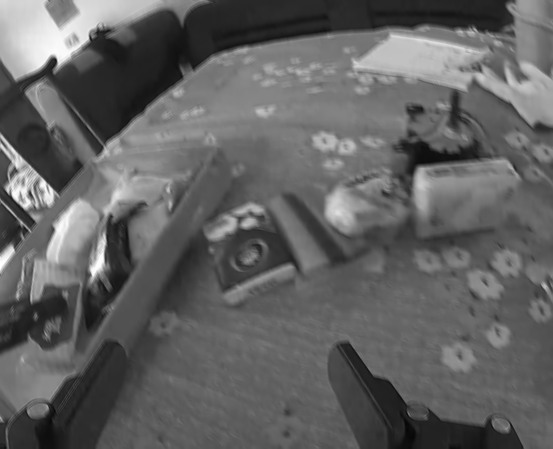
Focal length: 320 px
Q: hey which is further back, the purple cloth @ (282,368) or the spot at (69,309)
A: The spot at (69,309)
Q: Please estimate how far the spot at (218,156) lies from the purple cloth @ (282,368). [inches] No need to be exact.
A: About 8 in
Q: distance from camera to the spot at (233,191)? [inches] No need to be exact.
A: About 12 in
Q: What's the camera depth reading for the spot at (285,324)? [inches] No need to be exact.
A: About 8 in
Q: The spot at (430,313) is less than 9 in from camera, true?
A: Yes
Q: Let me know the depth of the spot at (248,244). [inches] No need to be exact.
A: About 9 in
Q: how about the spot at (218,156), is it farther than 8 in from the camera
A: Yes
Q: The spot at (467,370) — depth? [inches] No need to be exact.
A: About 6 in
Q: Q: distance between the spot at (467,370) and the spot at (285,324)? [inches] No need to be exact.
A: About 5 in
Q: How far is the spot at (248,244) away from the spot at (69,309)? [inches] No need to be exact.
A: About 7 in
